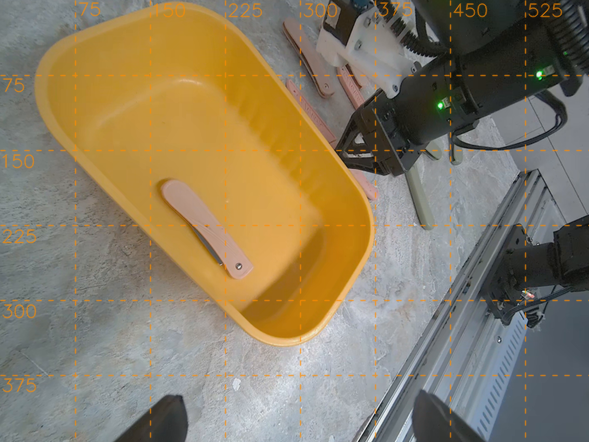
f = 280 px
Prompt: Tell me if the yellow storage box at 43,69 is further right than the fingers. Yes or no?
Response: no

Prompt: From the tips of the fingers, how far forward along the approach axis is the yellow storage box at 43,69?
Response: Close to 12.3cm.

